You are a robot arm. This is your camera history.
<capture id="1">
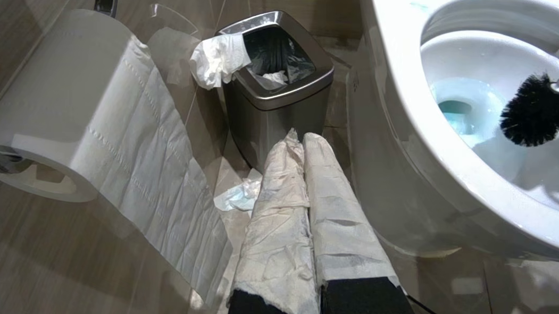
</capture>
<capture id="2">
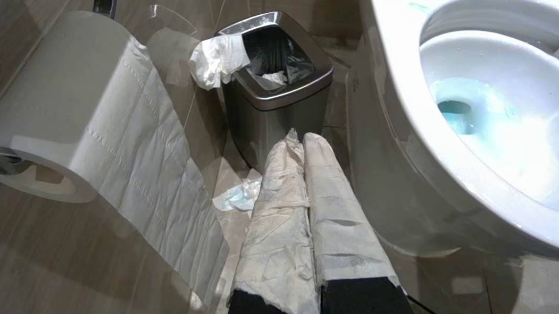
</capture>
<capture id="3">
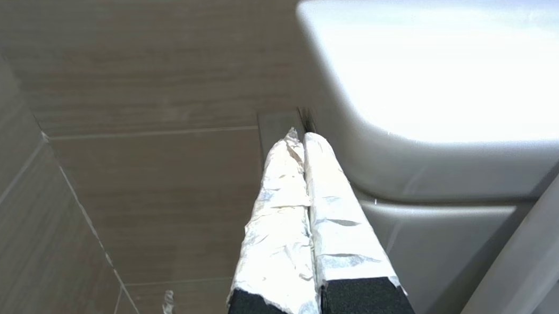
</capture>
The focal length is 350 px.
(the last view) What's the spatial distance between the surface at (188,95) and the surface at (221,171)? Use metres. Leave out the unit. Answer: 0.122
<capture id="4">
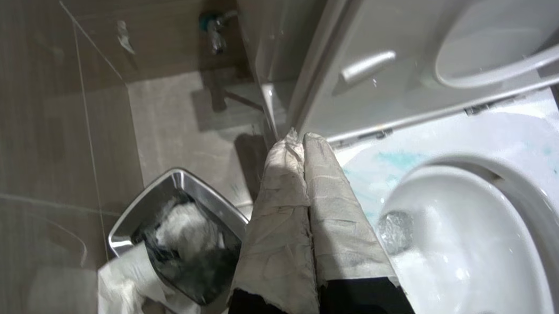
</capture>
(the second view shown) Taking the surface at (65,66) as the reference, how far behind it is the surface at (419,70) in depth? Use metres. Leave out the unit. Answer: 0.282
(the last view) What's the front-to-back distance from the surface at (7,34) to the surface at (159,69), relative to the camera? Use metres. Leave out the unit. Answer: 0.437
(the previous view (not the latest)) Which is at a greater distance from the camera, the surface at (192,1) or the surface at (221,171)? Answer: surface at (221,171)
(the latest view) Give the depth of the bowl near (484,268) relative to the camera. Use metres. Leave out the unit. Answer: 0.578
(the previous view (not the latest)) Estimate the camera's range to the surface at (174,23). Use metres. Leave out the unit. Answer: 0.376
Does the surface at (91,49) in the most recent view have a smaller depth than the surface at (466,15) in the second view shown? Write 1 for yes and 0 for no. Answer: 0
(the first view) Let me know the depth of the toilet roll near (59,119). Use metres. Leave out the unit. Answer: 0.183
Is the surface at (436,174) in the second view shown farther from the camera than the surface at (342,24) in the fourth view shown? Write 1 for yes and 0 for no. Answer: 1
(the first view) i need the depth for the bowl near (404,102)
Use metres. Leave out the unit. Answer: 0.447
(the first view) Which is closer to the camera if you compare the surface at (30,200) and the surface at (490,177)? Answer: surface at (30,200)
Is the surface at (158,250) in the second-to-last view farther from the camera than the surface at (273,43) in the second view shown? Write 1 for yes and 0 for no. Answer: 0
